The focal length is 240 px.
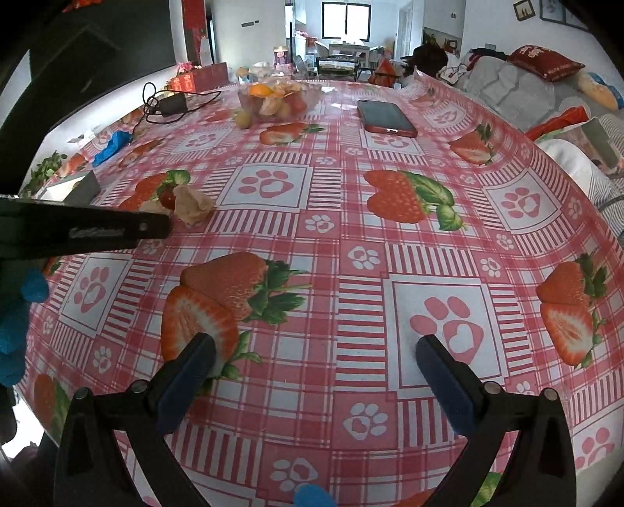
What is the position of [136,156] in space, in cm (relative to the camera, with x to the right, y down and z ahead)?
(-28.0, -17.3, 27.2)

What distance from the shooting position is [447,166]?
8.93 inches

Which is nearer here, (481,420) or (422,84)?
(481,420)

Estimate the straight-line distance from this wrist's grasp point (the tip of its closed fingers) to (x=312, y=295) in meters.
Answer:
0.021

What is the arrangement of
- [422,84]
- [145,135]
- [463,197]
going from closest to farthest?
[463,197] → [145,135] → [422,84]

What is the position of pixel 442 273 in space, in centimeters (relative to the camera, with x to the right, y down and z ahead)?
(8.2, 0.5, 13.9)

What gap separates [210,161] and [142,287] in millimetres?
164

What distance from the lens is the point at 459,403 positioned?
6.2cm

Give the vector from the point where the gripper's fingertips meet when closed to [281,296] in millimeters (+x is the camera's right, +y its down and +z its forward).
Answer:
(-19, -20, 1)

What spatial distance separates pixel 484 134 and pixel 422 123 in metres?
0.114

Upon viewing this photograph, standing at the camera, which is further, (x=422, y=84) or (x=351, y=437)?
(x=422, y=84)

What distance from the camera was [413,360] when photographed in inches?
4.20

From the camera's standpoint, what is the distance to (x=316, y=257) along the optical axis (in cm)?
14.7

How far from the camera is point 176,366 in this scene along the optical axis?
2.89 inches

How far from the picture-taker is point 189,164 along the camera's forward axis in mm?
231

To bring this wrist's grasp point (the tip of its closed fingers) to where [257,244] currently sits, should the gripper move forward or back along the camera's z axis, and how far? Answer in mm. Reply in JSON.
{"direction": "forward", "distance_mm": 23}

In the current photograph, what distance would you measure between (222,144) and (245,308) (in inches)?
9.26

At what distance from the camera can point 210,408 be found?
0.299 ft

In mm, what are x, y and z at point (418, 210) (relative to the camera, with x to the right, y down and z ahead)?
(83, -45, 176)

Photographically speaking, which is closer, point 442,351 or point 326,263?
point 442,351

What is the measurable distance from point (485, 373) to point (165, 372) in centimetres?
15.1

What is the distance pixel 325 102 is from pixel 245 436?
48.2 cm

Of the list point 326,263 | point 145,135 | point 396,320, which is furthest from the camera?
point 145,135

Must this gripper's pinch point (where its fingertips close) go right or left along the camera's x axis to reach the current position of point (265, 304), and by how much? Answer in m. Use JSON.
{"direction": "left", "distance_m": 0.027}

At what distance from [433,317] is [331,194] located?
12.0 cm

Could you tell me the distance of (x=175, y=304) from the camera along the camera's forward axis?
124 mm

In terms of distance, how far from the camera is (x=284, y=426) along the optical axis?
88 millimetres
